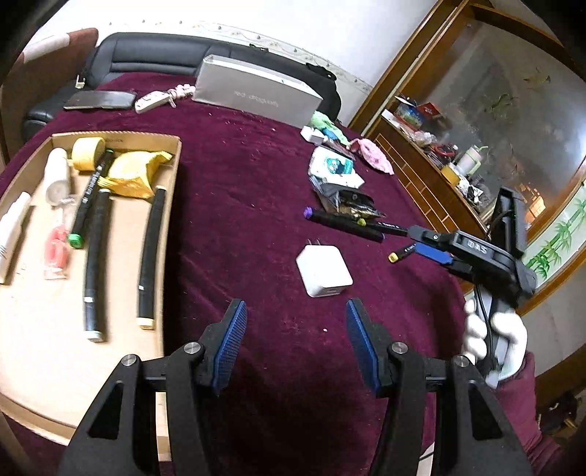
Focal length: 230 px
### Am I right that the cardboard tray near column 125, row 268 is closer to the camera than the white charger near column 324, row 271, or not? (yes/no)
yes

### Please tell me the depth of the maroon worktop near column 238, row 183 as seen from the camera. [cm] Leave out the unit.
27.9

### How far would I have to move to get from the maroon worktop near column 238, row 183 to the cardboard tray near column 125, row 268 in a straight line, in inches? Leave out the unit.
7.1

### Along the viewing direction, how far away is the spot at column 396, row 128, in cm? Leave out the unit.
115.4

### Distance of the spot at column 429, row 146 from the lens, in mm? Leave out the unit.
1040

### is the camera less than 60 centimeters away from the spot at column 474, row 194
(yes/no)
no

